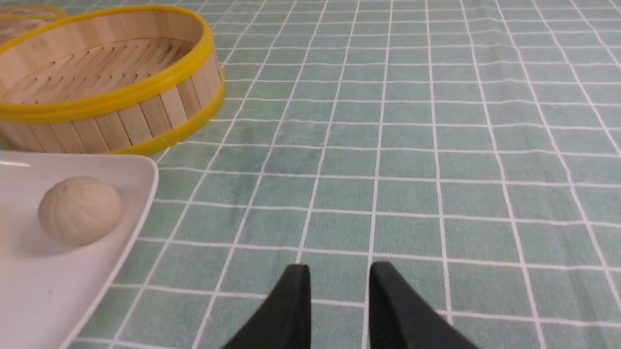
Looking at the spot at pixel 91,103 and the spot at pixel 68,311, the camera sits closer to the spot at pixel 68,311.
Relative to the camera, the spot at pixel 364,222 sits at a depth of 31.9 centimeters.
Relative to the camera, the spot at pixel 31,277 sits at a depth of 29.7 centimeters.
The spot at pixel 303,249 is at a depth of 30.4 centimeters.
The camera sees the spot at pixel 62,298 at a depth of 28.2 centimeters.
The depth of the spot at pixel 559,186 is 33.2 centimeters.
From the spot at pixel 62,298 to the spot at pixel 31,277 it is 3.4 centimeters.
